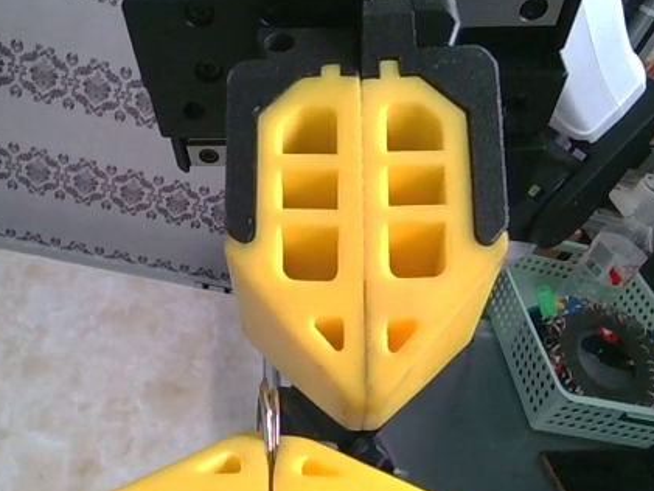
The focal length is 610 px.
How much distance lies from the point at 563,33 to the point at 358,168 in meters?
0.074

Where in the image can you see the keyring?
(267,412)

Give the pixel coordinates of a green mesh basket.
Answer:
(603,350)

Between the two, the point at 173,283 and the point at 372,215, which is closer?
the point at 372,215

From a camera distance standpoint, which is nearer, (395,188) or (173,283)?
(395,188)

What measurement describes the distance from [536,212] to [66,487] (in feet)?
1.507

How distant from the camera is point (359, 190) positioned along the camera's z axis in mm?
114

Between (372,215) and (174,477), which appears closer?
(174,477)

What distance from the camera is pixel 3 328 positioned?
63.0 cm

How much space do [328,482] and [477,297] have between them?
0.051 meters

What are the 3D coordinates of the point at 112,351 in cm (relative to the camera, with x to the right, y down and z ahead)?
(-23.8, 11.8, 66.0)

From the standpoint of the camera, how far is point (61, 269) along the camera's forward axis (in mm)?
725

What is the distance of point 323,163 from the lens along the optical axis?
0.116 m

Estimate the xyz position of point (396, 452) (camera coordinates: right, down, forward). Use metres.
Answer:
(0.077, 0.230, 0.687)

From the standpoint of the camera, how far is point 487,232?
0.112 metres

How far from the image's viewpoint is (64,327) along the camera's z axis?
2.166 ft

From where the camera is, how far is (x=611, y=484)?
0.749 metres

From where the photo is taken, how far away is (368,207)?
11.4 centimetres

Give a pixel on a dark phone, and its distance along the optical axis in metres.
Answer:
[603,477], 0.754 metres

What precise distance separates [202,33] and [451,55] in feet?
0.182
